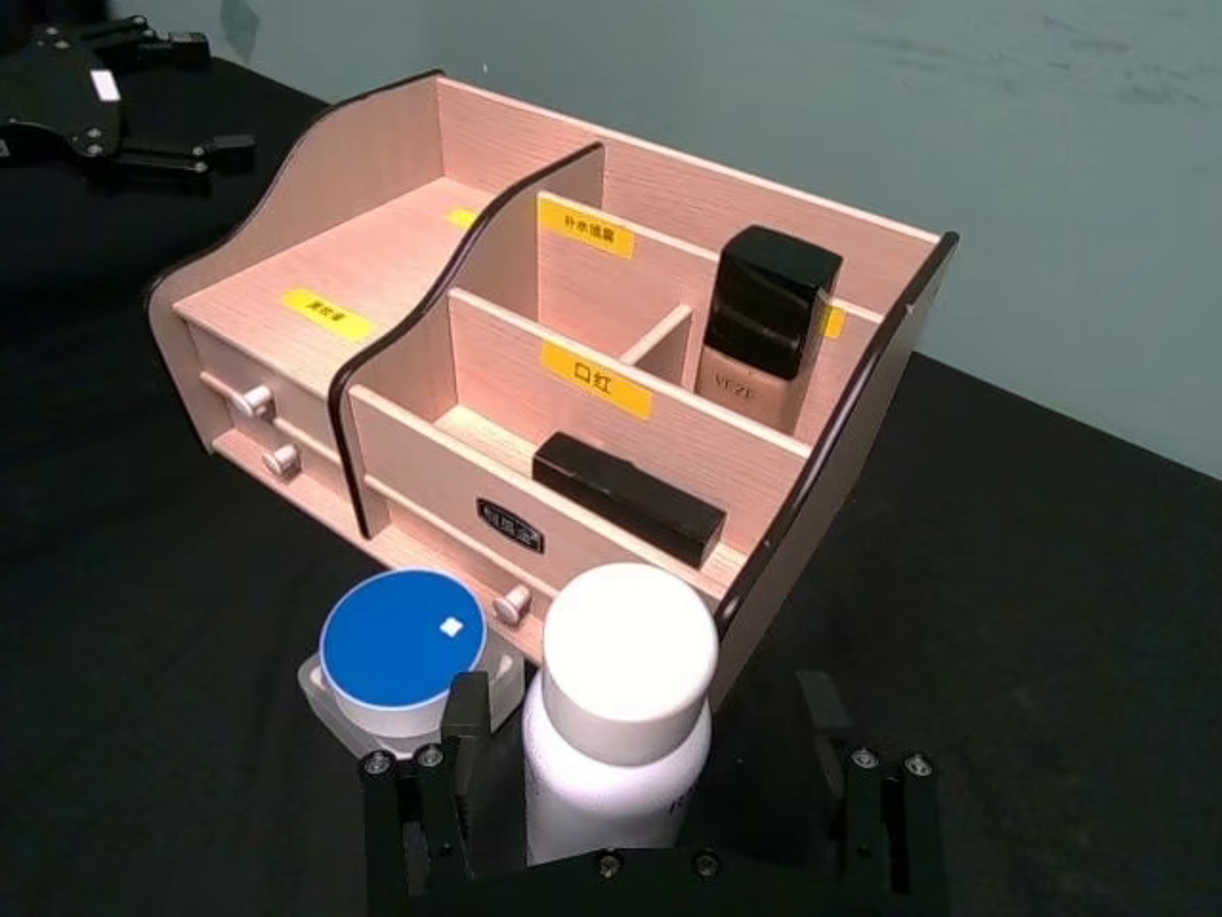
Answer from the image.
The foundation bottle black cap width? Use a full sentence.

From the image, the width of the foundation bottle black cap is estimated at 3.9 centimeters.

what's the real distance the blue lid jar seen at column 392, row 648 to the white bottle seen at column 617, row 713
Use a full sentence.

The direct distance between the blue lid jar seen at column 392, row 648 and the white bottle seen at column 617, row 713 works out to 12.7 centimeters.

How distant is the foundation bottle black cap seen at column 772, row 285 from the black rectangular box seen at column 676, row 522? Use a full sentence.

A string stretched from the black rectangular box seen at column 676, row 522 to the foundation bottle black cap seen at column 772, row 285 would measure 9.0 centimeters.

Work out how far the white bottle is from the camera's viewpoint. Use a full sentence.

The distance from the camera to the white bottle comes out to 13.9 centimeters.

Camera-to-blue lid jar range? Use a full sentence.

The blue lid jar lies at roughly 24.3 centimeters from the camera.

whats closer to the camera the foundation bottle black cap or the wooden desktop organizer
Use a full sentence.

Depth-wise, of the foundation bottle black cap and the wooden desktop organizer, the nearer is the foundation bottle black cap.

